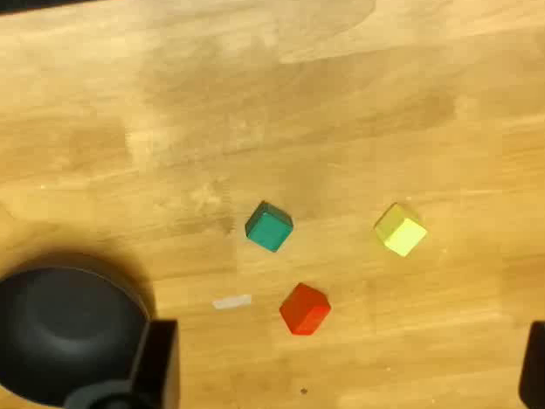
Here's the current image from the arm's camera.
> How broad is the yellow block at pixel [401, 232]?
About 4.4 centimetres.
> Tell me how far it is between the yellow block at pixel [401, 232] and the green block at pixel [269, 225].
About 12.8 centimetres.
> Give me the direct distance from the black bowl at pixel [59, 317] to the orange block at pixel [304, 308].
About 25.5 centimetres.
